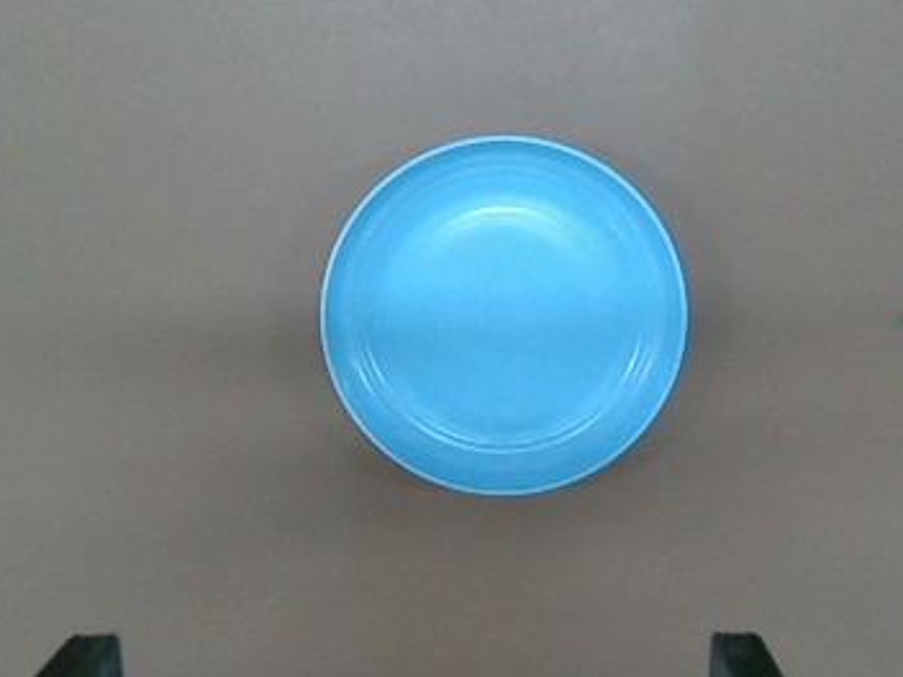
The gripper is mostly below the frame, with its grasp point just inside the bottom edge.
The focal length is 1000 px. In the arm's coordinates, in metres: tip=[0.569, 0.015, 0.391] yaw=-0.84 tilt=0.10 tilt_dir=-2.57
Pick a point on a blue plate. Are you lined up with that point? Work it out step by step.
Blue plate: at (504, 314)
Going straight down, the gripper lands at: (474, 264)
Gap right in the picture ≈ 0.015 m
Gap up in the picture ≈ -0.028 m
Picture right, in the arm's axes = (cos(yaw), sin(yaw)) = (cos(-0.84), sin(-0.84)) = (0.667, -0.745)
Picture up, in the arm's axes = (-sin(yaw), cos(yaw)) = (0.745, 0.667)
Move = gap right * picture right + gap up * picture up = 0.015 * (0.667, -0.745) + (-0.028) * (0.745, 0.667) = (-0.011, -0.030) m
Goal = tip + move = (0.569, 0.015) + (-0.011, -0.030) = (0.558, -0.015) m
Length of the move = sqrt((-0.011)^2 + (-0.030)^2) = 0.032 m
Lined up (within 0.02 m)? 0.032 >= 0.02, so no
